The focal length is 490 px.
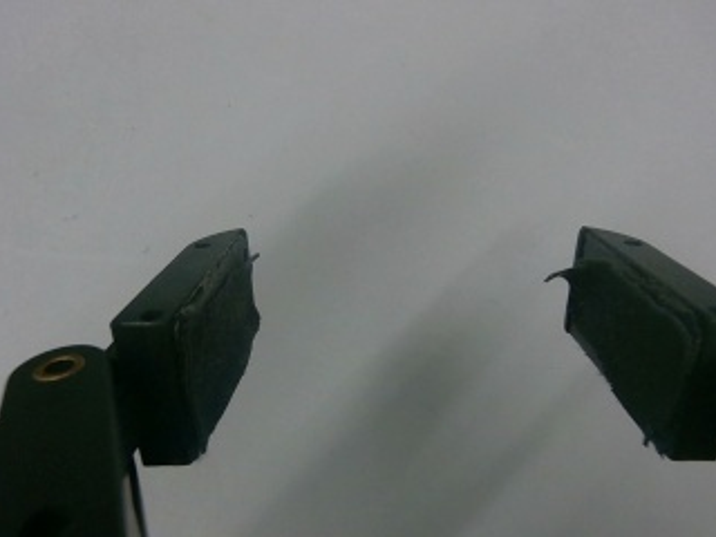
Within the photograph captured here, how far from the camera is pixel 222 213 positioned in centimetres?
16.8

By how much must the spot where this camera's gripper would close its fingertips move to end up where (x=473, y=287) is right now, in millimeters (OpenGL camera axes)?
(22, -4, -43)

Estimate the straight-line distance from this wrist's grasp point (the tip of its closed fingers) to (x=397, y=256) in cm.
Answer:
4.8

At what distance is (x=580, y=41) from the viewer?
0.592ft

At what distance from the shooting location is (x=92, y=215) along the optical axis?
0.561 feet

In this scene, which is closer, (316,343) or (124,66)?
(316,343)

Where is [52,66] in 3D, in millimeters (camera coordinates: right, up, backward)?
(-120, 79, -194)

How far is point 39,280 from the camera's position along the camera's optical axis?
0.164m

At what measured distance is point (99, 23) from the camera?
0.656 ft

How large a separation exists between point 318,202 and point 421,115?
5.0cm

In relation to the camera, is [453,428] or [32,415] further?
[453,428]

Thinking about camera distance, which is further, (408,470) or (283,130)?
(283,130)

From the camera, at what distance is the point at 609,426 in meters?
0.138

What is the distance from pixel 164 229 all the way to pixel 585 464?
15.1 centimetres

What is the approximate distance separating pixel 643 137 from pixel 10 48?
9.65 inches

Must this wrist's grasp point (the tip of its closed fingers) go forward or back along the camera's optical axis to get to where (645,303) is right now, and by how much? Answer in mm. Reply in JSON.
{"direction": "back", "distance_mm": 33}

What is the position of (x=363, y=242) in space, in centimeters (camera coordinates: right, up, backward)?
(0.2, 0.9, -16.1)

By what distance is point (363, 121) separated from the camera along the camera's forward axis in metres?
0.176

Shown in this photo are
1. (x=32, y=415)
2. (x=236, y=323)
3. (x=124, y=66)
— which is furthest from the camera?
(x=124, y=66)

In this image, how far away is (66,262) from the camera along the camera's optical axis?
166 mm

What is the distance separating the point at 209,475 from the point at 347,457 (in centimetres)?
4.0

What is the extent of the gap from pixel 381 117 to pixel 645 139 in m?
0.094

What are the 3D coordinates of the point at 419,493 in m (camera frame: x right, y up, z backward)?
(0.017, -0.063, -0.136)

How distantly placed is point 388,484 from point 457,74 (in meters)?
0.143

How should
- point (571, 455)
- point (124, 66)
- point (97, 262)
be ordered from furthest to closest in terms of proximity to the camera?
point (124, 66) > point (97, 262) > point (571, 455)

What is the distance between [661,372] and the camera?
0.075 metres

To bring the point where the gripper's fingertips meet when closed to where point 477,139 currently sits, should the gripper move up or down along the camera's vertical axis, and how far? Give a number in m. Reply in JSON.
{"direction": "up", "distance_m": 0.048}
